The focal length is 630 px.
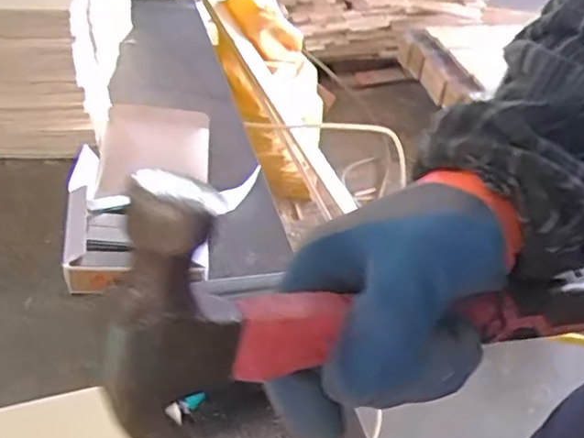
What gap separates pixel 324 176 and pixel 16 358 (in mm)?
1480

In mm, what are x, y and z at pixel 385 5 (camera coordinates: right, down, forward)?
(380, -868, 2575)

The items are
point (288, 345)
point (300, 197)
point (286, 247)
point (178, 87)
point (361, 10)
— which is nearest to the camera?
point (288, 345)

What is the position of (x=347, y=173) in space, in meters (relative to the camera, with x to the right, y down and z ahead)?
(0.184, -0.148, 2.067)

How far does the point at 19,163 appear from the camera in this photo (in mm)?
728

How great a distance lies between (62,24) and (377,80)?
6.581 ft

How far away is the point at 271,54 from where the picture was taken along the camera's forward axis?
1679mm

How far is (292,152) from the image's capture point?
1.850 metres

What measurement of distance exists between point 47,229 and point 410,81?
2130 millimetres

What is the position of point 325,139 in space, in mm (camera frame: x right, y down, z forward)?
(108, -257, 2052)

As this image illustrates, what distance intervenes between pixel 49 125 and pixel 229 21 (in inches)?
35.82

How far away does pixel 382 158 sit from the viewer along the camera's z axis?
7.126ft

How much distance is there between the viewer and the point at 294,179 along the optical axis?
1.899 meters

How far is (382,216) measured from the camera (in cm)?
26.8

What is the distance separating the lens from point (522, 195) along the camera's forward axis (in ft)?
0.893

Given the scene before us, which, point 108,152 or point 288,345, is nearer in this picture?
point 288,345

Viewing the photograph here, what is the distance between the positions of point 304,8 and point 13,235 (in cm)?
201.3

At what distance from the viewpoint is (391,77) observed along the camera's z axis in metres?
2.547

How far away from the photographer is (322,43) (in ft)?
8.079

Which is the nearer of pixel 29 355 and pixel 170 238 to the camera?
pixel 170 238

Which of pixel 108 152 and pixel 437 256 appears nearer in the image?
pixel 437 256

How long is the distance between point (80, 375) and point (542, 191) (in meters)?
0.383

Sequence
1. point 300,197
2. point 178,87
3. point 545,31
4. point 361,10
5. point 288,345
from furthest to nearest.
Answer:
1. point 361,10
2. point 300,197
3. point 178,87
4. point 545,31
5. point 288,345
